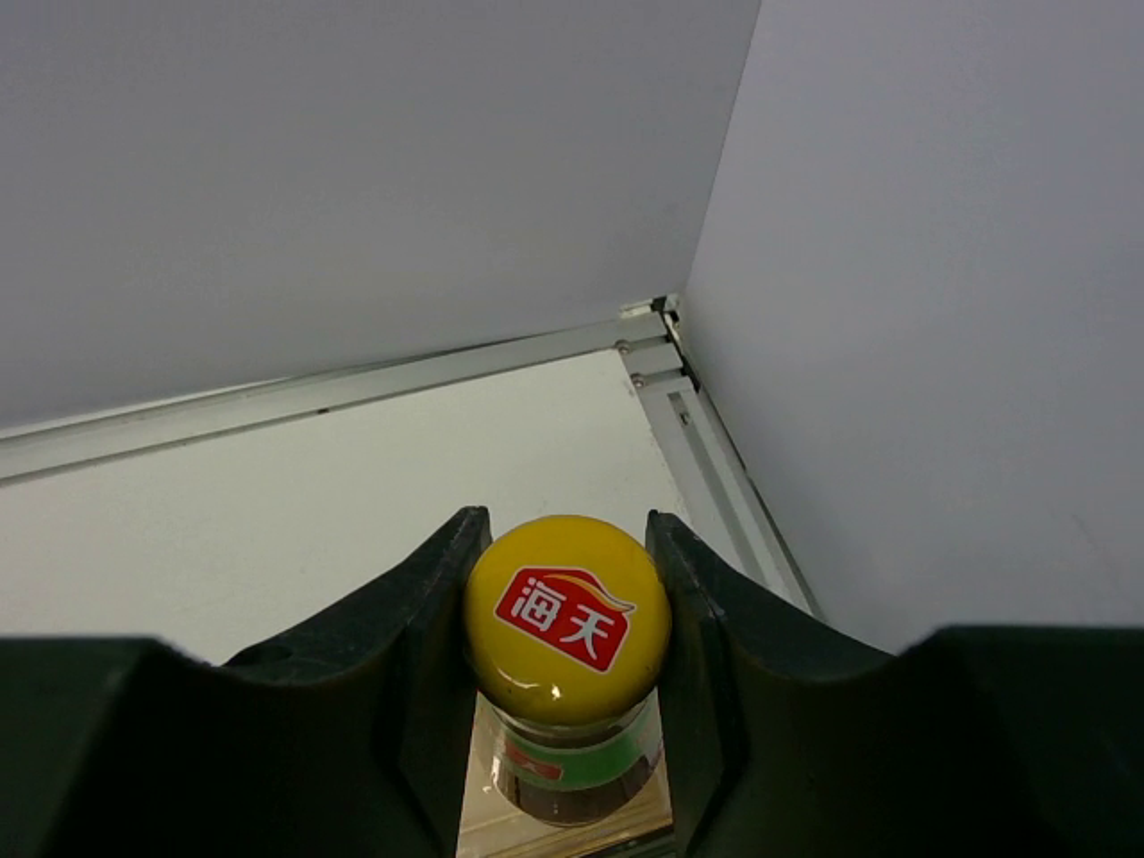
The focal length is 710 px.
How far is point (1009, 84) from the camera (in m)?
0.230
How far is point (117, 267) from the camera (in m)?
0.351
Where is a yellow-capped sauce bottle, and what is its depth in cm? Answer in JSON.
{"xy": [565, 599], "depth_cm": 10.7}
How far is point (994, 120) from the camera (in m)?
0.238
